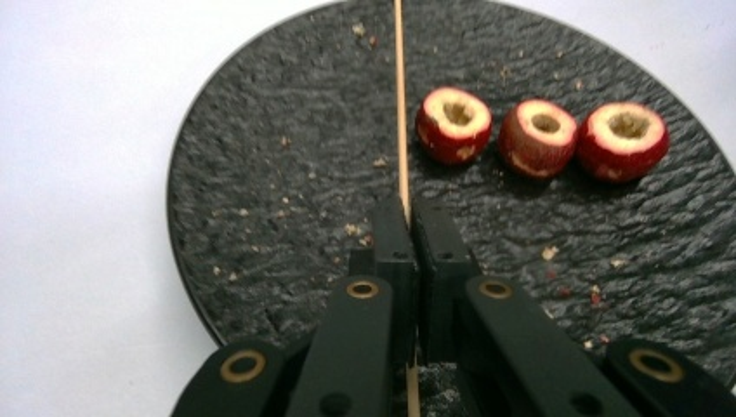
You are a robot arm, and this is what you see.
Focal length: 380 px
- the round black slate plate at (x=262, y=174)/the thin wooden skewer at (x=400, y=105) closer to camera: The round black slate plate
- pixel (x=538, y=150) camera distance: 14.0 cm
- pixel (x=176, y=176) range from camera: 12.5 cm
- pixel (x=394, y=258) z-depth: 7.9 cm
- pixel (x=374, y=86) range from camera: 17.1 cm
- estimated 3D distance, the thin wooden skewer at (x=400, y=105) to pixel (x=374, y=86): 1.6 cm
